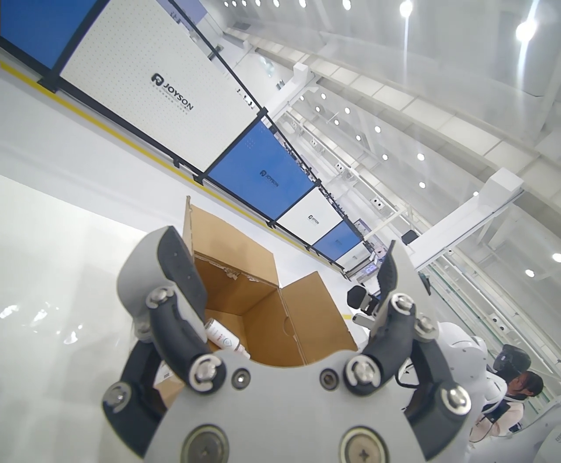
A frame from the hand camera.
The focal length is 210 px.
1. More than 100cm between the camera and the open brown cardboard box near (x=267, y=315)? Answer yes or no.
No
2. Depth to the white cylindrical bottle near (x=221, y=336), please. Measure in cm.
Roughly 48.2cm
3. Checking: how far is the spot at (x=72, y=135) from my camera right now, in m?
Roughly 1.399m
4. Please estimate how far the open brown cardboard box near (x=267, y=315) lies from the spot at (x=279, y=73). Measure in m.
Roughly 7.517m
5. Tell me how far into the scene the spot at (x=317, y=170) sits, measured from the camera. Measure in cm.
Roughly 637.1cm
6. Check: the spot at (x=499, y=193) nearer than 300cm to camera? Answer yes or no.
No
